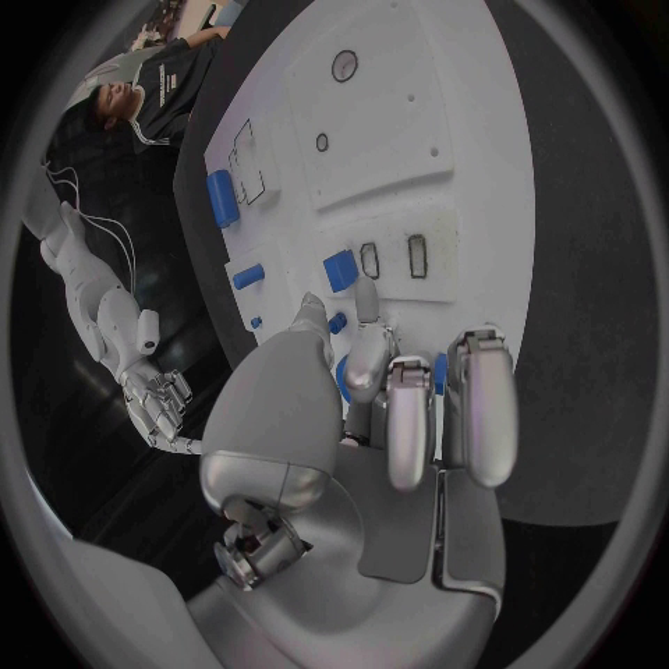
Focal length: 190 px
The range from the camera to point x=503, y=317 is 95 mm.
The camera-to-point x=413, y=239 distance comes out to 107 mm.
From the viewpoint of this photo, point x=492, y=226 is 81 mm away.
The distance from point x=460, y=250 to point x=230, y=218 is 243 mm.
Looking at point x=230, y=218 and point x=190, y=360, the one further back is point x=190, y=360.
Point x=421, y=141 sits 81 mm from the camera.
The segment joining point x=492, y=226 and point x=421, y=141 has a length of 58 mm.
